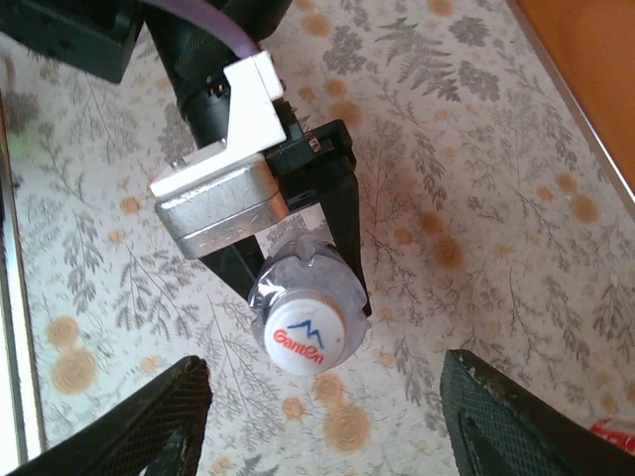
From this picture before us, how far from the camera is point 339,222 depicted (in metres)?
0.194

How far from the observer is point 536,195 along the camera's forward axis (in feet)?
1.606

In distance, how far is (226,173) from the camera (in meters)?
0.129

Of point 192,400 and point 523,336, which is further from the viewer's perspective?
point 523,336

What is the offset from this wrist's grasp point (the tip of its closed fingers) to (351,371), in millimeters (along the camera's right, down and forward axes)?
(31, 100, 298)

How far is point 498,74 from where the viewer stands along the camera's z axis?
545mm

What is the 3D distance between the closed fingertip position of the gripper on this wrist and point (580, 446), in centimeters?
5.5

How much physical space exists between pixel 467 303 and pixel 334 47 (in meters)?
0.376

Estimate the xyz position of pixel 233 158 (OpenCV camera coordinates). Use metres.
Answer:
(-0.030, -0.029, 0.134)

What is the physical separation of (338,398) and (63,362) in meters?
0.267

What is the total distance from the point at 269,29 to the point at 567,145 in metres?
0.496

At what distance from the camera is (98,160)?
1.416 feet

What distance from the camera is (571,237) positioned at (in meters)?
0.477

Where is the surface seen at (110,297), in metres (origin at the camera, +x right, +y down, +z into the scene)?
(-0.210, 0.057, 0.387)

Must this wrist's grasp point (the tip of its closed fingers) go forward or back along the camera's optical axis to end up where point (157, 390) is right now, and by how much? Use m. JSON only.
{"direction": "back", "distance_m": 0.024}

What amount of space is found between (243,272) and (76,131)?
0.370 meters

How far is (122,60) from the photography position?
19.7 cm

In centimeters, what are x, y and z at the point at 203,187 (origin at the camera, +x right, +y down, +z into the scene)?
(-3.8, -1.8, 12.7)

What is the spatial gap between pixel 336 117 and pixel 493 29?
30.0cm

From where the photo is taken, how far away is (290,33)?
522 mm

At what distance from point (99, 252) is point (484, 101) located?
0.515m

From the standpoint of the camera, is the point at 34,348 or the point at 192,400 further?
the point at 34,348

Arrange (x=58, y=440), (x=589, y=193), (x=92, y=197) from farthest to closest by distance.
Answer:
1. (x=589, y=193)
2. (x=92, y=197)
3. (x=58, y=440)

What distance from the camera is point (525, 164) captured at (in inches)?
19.77

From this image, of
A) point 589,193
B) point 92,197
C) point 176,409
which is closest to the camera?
point 176,409

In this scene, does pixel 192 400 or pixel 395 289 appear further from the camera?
pixel 395 289

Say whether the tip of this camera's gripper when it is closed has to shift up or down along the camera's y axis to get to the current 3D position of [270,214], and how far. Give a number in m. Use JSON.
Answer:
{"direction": "up", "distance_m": 0.041}
